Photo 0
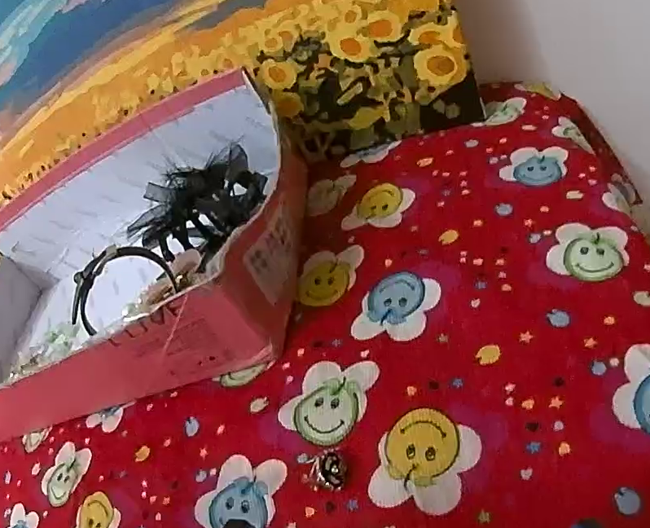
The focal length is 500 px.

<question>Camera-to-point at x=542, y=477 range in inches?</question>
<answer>5.2 inches</answer>
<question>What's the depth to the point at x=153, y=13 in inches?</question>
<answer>11.2 inches</answer>
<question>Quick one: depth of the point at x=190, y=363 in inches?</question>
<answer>8.6 inches</answer>
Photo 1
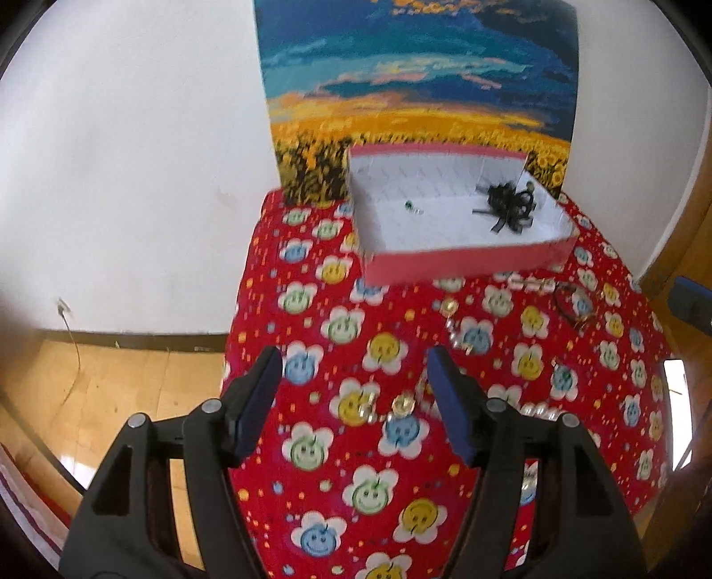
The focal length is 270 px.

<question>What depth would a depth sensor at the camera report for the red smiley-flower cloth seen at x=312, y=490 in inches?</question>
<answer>6.2 inches</answer>
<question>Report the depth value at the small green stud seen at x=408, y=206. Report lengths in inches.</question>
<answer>14.1 inches</answer>
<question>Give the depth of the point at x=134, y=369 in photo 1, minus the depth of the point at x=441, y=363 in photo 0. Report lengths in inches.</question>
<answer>23.7 inches</answer>
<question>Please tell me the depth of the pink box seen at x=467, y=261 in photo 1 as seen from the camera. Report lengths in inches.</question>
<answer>9.9 inches</answer>
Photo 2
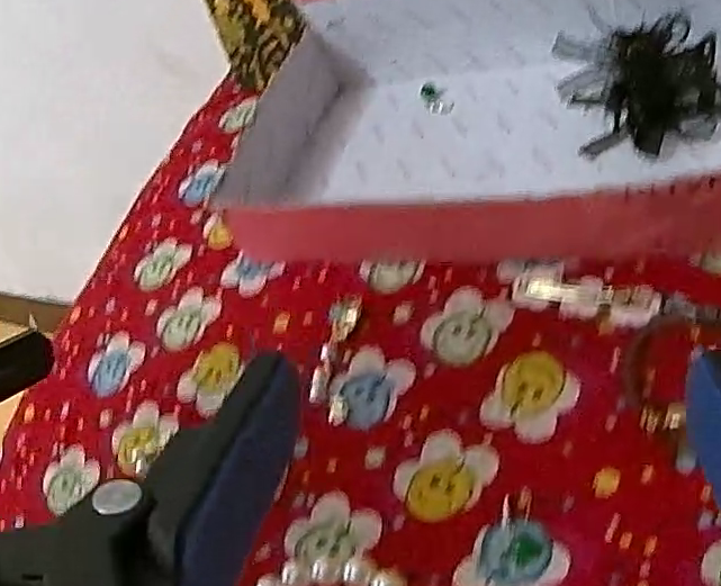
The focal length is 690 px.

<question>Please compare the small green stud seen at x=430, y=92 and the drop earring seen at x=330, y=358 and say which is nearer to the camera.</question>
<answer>The drop earring</answer>
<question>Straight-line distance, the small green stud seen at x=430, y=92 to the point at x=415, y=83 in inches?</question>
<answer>1.1 inches</answer>
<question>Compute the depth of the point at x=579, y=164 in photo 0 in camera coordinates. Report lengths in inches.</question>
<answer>9.4 inches</answer>
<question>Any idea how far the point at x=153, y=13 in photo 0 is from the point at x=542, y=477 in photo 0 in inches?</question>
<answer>13.0 inches</answer>
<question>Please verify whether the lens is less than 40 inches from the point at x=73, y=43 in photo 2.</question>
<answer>Yes</answer>
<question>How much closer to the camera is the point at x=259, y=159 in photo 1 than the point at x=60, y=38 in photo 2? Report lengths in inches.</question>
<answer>10.3 inches</answer>
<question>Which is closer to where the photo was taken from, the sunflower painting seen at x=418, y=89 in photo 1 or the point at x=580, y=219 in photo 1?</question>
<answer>The sunflower painting seen at x=418, y=89 in photo 1</answer>
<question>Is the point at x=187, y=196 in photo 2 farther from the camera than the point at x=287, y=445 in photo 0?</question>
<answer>Yes</answer>
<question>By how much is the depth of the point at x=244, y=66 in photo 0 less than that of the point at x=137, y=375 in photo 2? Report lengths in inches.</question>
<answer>3.6 inches</answer>
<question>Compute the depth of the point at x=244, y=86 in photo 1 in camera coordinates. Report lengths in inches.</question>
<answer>11.5 inches</answer>
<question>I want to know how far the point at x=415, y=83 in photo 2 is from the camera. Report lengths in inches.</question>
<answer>17.2 inches</answer>
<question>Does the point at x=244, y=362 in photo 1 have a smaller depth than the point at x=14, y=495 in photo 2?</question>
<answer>Yes</answer>
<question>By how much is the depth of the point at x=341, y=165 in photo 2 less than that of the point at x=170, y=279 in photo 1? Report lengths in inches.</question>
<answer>6.0 inches</answer>
